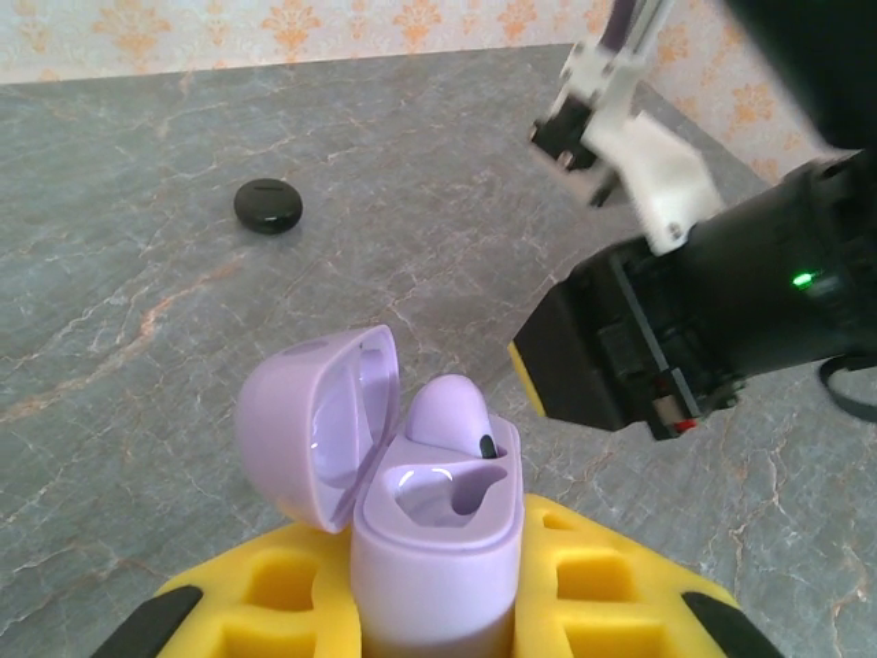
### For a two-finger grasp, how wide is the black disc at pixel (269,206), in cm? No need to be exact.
Maybe 5 centimeters.

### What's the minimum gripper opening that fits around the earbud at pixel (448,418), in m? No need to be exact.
That'd be about 0.01 meters.

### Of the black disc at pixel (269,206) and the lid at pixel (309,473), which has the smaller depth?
The lid sits closer.

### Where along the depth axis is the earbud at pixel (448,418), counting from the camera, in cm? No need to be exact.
Maybe 8 centimeters.

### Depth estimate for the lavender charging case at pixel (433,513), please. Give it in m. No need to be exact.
It's 0.07 meters away.

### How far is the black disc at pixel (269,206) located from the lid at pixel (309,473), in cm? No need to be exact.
The distance is about 36 centimeters.

